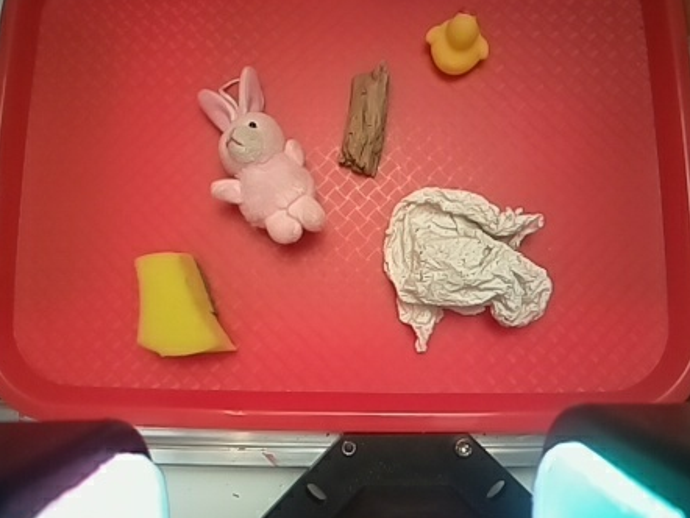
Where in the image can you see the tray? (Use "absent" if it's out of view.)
(686,198)

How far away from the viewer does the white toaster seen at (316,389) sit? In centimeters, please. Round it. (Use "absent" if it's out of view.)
absent

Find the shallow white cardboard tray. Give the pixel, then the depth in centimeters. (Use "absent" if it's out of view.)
absent

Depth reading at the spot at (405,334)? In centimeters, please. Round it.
roughly 28 cm

